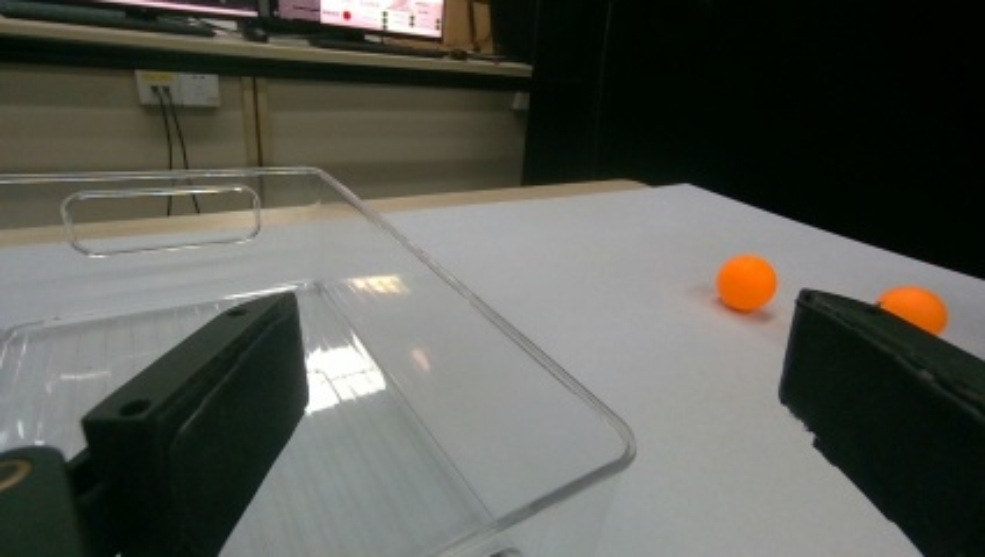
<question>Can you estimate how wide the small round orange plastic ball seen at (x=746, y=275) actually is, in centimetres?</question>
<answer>Around 3.7 centimetres.</answer>
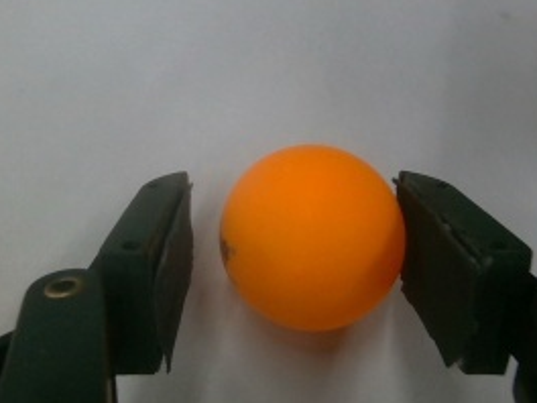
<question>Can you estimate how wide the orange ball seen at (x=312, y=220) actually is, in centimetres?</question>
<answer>Around 3.2 centimetres.</answer>
